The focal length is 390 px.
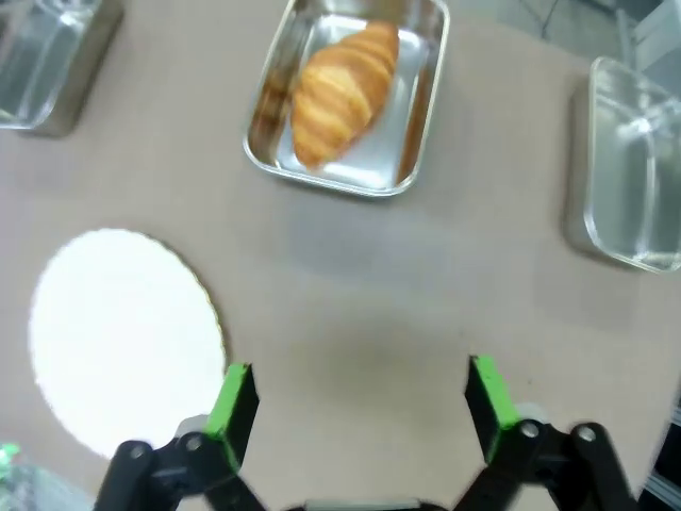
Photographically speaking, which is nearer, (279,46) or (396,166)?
(279,46)

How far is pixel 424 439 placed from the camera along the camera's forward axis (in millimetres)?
303

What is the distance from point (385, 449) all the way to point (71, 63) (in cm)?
45.9

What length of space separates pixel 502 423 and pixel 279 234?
0.242 m

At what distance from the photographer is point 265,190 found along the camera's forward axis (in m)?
0.311

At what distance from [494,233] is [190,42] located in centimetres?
33.8

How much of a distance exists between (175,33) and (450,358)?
406 mm

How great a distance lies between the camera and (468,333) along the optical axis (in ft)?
0.999

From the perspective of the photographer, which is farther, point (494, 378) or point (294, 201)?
point (294, 201)

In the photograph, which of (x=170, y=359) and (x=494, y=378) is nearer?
(x=494, y=378)

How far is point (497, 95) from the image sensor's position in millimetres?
308

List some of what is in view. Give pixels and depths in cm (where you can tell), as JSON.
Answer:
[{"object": "container", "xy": [331, 181]}, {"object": "bread", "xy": [341, 89], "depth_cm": 21.3}]

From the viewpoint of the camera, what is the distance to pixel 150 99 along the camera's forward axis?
0.315 metres

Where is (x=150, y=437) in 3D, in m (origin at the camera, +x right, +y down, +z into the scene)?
(-0.172, 0.157, 0.293)

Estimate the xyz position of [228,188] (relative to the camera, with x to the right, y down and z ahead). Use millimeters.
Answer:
(-95, -63, 311)

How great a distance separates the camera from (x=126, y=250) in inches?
11.68

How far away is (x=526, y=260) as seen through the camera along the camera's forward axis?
1.000 ft

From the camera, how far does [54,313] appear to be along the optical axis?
30.0 centimetres
